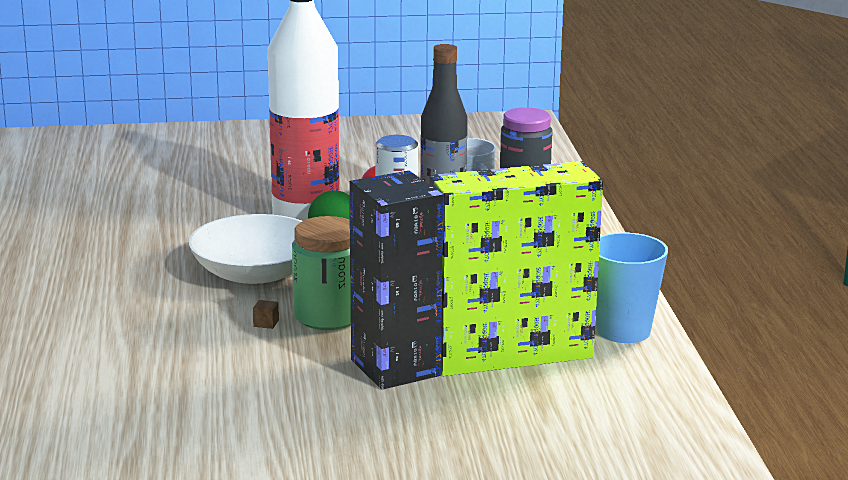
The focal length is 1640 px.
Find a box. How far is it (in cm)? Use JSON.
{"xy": [396, 278], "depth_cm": 168.4}
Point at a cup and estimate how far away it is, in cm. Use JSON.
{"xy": [628, 285], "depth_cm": 179.3}
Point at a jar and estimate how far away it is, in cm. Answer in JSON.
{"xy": [322, 273], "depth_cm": 182.1}
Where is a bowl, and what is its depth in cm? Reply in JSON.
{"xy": [246, 247], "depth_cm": 204.1}
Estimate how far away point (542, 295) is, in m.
1.749
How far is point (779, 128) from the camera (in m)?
4.335
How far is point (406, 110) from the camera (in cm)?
253.9
